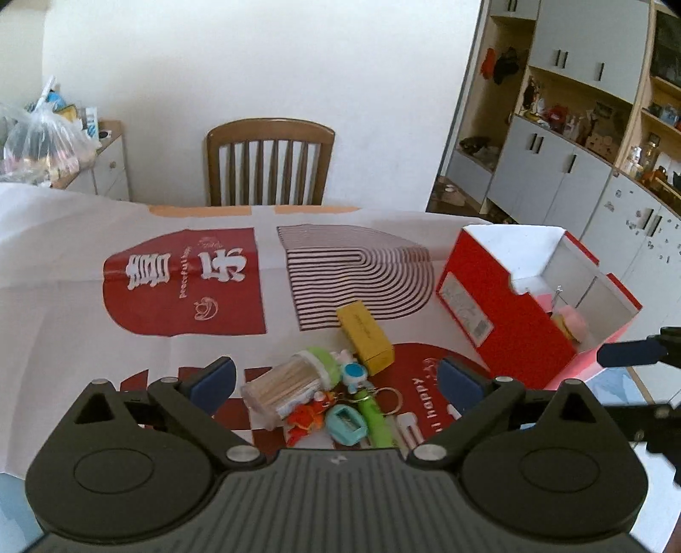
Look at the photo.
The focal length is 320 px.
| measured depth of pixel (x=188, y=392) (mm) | 95 |
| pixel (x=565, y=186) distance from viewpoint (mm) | 1710 |
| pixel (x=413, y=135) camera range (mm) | 1194 |
